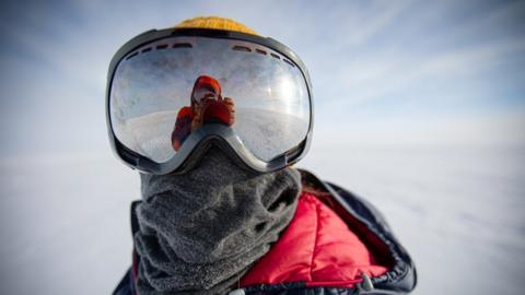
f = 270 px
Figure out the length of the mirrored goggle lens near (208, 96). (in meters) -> 0.173m
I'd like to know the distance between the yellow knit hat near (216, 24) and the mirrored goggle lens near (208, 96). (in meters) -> 0.070m
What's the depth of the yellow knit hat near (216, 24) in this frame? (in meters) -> 0.248m
